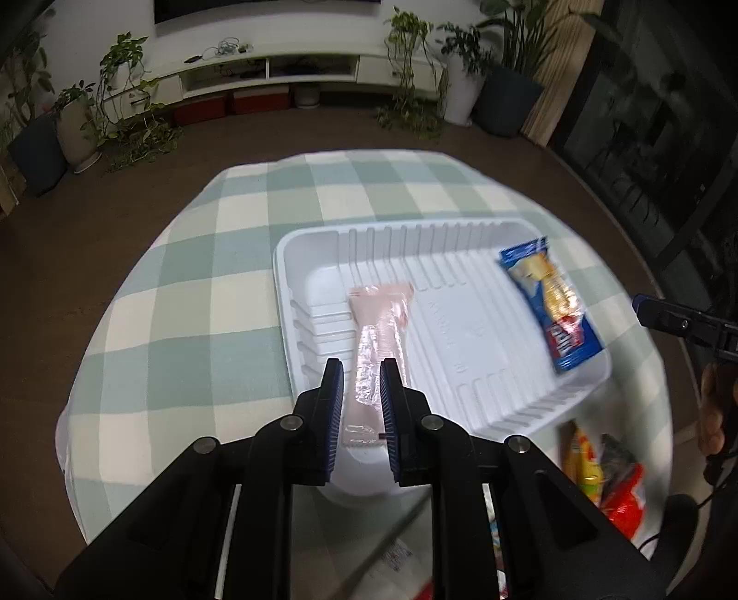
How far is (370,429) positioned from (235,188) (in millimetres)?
337

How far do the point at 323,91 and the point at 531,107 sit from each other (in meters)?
1.684

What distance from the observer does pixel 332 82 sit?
167.4 cm

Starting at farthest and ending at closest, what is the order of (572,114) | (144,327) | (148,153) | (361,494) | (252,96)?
1. (572,114)
2. (252,96)
3. (148,153)
4. (144,327)
5. (361,494)

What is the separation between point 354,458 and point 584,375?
10.62 inches

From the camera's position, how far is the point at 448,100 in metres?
1.717

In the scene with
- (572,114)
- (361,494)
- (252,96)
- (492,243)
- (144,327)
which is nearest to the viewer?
(361,494)

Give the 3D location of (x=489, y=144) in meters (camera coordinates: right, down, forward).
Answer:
(0.971, -1.142, 1.760)

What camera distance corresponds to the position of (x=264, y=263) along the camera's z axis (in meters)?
0.278

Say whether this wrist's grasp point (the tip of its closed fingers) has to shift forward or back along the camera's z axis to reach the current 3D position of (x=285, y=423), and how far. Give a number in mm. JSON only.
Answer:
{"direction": "back", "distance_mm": 56}

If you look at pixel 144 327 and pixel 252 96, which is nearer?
pixel 144 327

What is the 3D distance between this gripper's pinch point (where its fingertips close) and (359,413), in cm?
9.6

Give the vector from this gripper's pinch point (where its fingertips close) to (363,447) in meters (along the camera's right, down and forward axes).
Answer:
(0.003, 0.080, 0.066)

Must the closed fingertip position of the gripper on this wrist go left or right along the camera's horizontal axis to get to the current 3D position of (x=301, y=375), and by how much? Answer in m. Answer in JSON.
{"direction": "left", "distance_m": 0.040}

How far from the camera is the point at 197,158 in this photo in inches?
49.77

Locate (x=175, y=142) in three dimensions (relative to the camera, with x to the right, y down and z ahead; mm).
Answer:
(-1208, -1008, 1366)

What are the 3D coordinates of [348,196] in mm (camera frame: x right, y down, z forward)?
(-15, -130, 355)

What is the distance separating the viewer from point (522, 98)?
155.2cm

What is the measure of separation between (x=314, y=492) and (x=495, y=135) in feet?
8.438

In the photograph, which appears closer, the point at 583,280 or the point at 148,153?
the point at 583,280

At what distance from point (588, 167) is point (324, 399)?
130.55 inches

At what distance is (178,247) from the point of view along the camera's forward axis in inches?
10.81

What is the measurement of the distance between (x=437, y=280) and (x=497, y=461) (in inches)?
9.80

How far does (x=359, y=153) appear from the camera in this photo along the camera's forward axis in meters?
0.432

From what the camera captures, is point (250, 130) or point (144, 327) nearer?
point (144, 327)

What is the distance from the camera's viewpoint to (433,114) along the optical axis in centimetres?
181.4

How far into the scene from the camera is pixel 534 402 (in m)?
0.231
